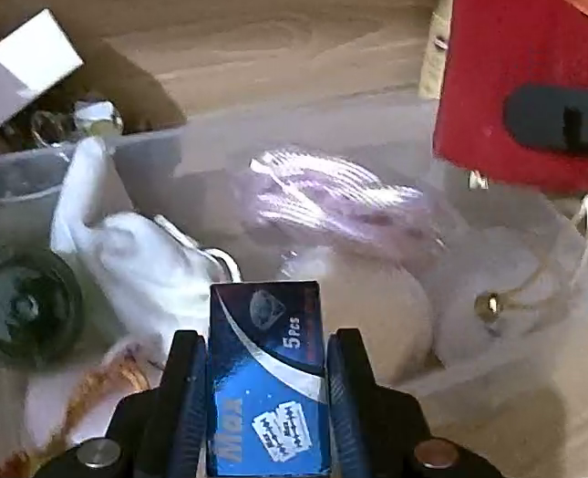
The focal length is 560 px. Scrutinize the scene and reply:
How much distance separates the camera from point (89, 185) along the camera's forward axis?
20.9 centimetres

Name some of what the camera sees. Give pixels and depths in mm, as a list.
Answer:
- dark green round lid [25,310]: 162 mm
- red velvet pouch [526,73]: 157 mm
- white crumpled cloth [134,246]: 199 mm
- small blue cardboard razor-blade box [268,392]: 121 mm

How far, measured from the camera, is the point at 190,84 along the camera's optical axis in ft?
1.216

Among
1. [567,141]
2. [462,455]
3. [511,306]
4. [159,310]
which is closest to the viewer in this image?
[462,455]

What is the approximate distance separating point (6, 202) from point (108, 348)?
10.5 cm

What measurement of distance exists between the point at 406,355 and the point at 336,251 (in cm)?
4.9

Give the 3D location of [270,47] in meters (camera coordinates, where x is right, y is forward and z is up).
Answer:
(-0.016, 0.383, 0.136)

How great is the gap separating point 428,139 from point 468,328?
0.133 m

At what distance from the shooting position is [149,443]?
83 mm

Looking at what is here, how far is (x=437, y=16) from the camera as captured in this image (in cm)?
40.2

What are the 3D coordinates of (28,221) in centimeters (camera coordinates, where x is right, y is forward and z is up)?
(-12.9, 25.1, 0.8)

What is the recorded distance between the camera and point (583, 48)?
0.158 metres

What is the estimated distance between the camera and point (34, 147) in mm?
259

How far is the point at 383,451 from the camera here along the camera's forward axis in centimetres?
8.3

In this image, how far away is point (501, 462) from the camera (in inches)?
8.99

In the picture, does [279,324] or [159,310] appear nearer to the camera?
[279,324]

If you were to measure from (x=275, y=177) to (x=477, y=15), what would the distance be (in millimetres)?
89

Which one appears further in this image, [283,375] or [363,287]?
[363,287]
